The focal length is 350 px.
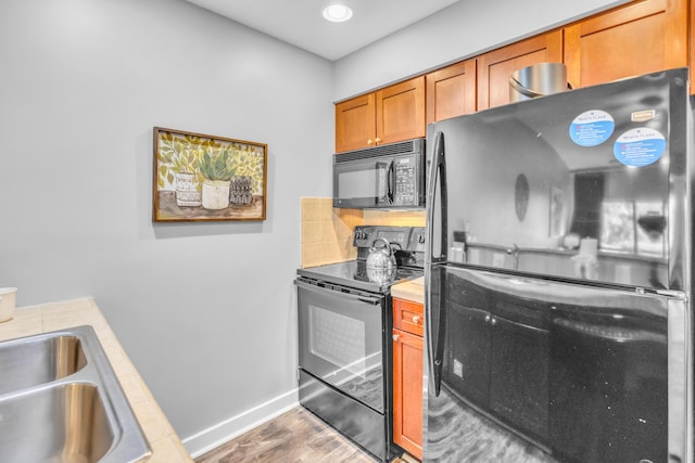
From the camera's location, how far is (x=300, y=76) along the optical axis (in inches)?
93.7

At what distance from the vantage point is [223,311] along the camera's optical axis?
6.72 ft

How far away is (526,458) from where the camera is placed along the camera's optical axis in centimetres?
119

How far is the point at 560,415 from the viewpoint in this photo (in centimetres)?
109

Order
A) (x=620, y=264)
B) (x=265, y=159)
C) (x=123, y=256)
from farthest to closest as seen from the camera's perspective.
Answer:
(x=265, y=159) → (x=123, y=256) → (x=620, y=264)

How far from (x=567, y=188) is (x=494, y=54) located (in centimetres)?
104

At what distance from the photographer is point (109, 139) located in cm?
163

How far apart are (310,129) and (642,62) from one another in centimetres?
179

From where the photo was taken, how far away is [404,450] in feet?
6.26

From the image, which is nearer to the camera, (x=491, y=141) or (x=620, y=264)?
(x=620, y=264)

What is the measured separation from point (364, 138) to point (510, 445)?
189 centimetres

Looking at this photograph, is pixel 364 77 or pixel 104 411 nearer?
pixel 104 411

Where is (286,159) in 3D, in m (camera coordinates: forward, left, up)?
(2.33, 0.41, 0.48)

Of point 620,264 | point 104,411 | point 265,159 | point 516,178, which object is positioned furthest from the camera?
point 265,159

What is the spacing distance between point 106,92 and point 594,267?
206 centimetres

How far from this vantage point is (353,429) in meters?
2.04

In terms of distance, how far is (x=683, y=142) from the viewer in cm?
87

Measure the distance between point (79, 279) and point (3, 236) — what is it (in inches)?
12.2

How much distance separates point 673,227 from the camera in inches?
34.8

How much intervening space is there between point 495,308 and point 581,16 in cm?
128

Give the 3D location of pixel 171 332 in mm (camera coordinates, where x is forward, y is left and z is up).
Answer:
(1858, 935, -535)

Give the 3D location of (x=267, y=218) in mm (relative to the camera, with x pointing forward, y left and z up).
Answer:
(2242, 510, 83)

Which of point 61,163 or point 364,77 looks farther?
point 364,77
